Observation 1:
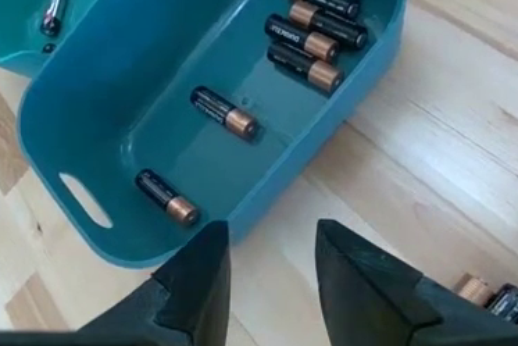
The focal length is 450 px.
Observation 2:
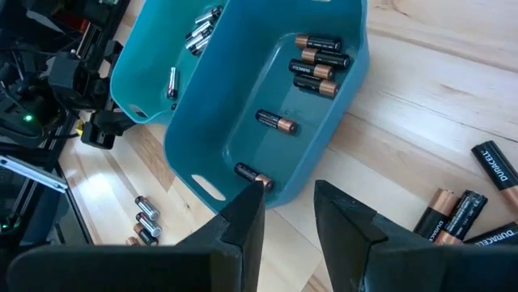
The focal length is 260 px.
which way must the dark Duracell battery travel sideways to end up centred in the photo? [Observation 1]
right
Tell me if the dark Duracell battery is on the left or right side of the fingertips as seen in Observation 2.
right
